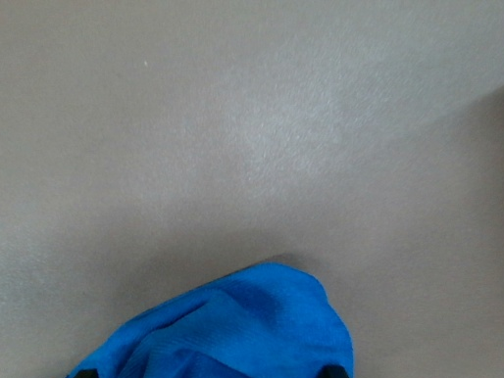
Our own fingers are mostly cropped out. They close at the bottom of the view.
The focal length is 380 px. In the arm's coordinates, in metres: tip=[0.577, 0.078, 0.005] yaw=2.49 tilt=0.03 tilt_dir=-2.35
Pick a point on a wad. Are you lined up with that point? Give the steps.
Wad: at (226, 376)
Going straight down, the gripper lands at: (212, 374)
Gap right in the picture ≈ 0.007 m
Gap up in the picture ≈ 0.008 m
Picture right, in the arm's axes = (cos(yaw), sin(yaw)) = (cos(2.49), sin(2.49)) = (-0.795, 0.606)
Picture up, in the arm's axes = (-sin(yaw), cos(yaw)) = (-0.606, -0.795)
Move = gap right · picture right + gap up · picture up = 0.007 · (-0.795, 0.606) + 0.008 · (-0.606, -0.795) = (-0.010, -0.002) m
Target = tip + move = (0.577, 0.078) + (-0.010, -0.002) = (0.567, 0.076) m
Length of the move = √((-0.010)² + (-0.002)²) = 0.010 m
Lined up (within 0.02 m)? 0.010 < 0.02, so yes
